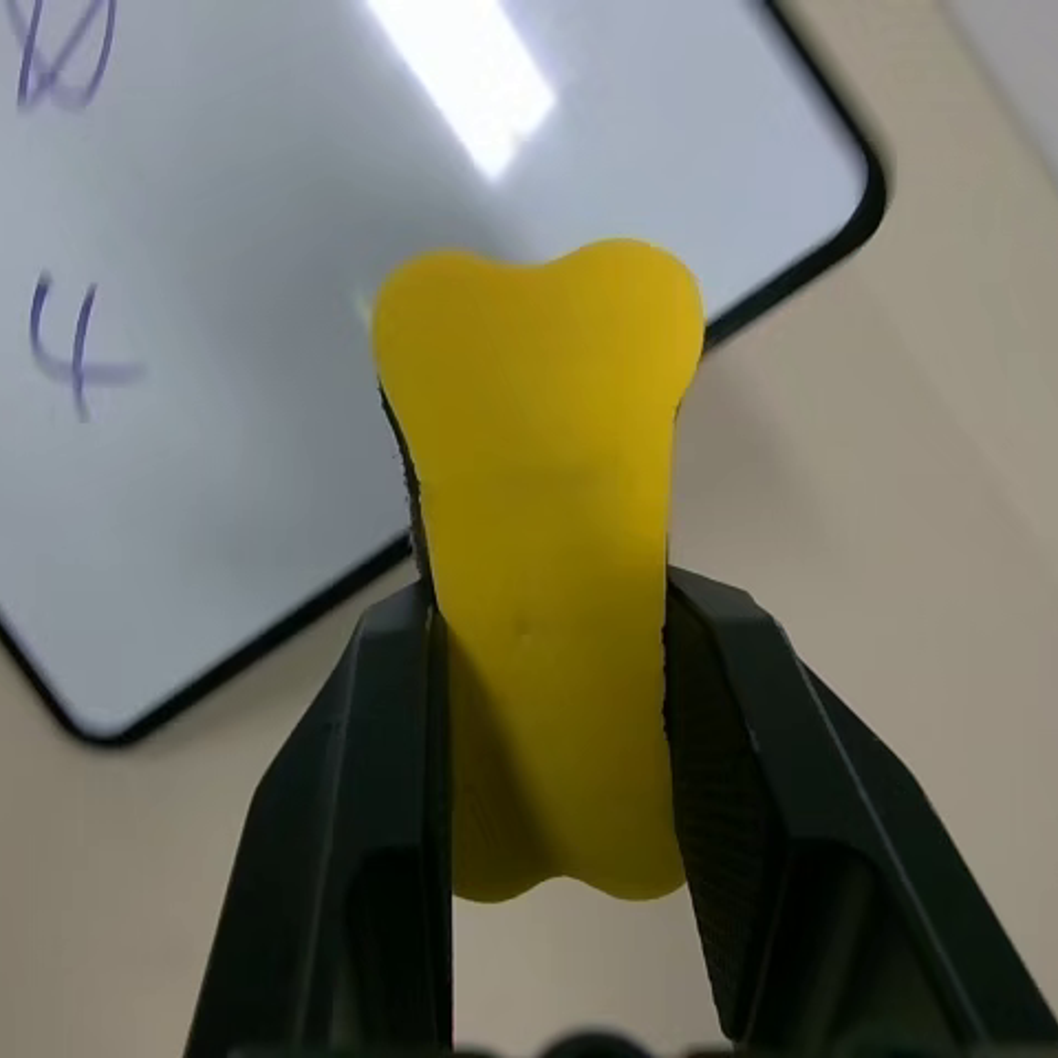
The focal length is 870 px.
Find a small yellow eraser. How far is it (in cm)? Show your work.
Position in the image: (534, 384)
Edge pixels: (536, 268), (546, 879)
Size in the image = √((546 - 536)² + (879 - 268)²) = 611 px
Real size ≈ 6.3 cm
Depth = focal length · real size / size in the image = 870 · 6.3 / 611 = 9.0 cm
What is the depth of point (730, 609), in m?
0.08
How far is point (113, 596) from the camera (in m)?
0.17
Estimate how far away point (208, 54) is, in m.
0.15
